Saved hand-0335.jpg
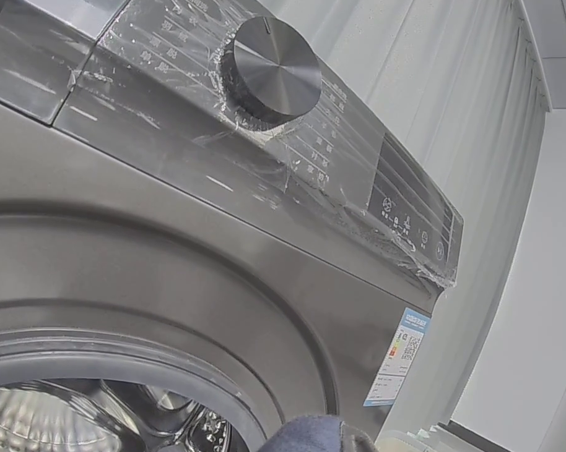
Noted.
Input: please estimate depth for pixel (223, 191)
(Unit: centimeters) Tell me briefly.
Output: Estimated at 17.5 centimetres.
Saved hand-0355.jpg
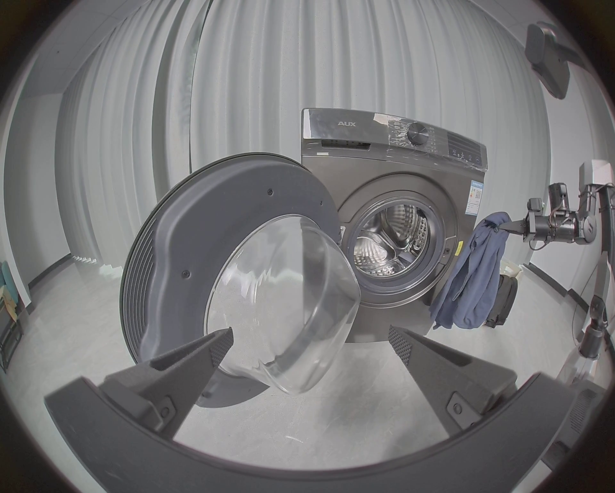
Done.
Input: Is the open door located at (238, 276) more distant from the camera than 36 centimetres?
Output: No.
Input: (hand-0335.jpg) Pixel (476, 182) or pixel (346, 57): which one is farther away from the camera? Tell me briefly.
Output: Pixel (476, 182).
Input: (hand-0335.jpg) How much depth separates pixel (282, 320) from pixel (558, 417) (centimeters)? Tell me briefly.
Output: 131.7 centimetres more distance.
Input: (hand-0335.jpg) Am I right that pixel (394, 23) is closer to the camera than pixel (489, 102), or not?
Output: Yes.
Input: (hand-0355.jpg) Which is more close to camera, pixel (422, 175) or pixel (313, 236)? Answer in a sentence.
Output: Pixel (313, 236) is nearer.
